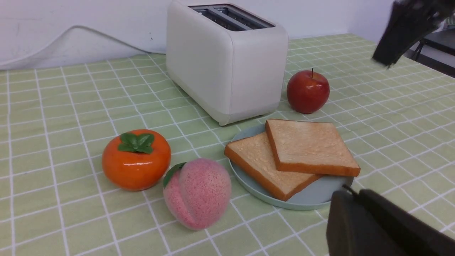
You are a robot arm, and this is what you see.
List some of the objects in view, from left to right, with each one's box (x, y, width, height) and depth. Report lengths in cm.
1. orange persimmon: [102, 129, 69, 62]; 38.7 cm
2. pink peach: [164, 158, 67, 72]; 34.4 cm
3. white toaster: [166, 0, 123, 126]; 47.2 cm
4. bread slice: [224, 132, 98, 69]; 45.1 cm
5. gray plate: [229, 124, 125, 86]; 43.9 cm
6. bread slice: [266, 119, 94, 58]; 46.8 cm
7. red apple: [287, 69, 43, 45]; 58.6 cm

